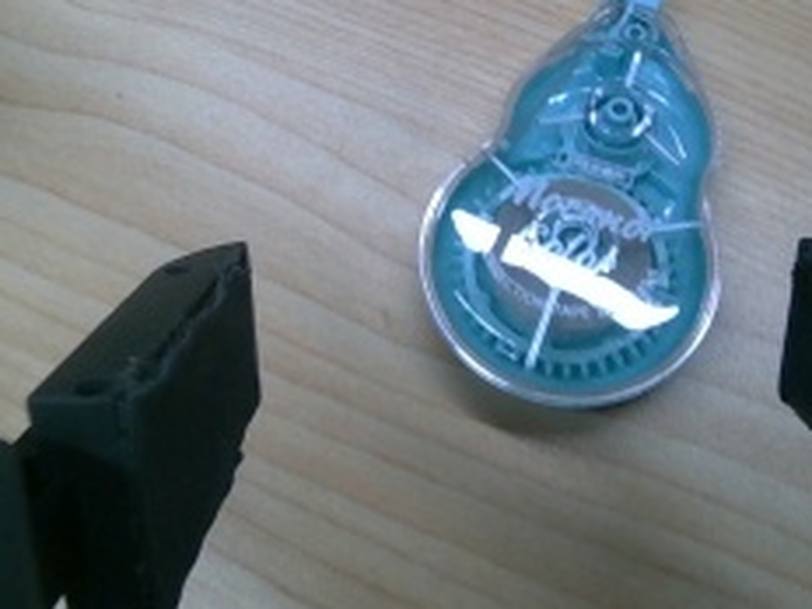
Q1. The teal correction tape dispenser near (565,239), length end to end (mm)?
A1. Around 70 millimeters, longest side.

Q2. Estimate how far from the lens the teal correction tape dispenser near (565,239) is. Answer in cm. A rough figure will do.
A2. Maybe 13 centimeters.

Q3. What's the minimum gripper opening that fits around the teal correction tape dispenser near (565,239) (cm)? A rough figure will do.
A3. Looks like 5 centimeters.

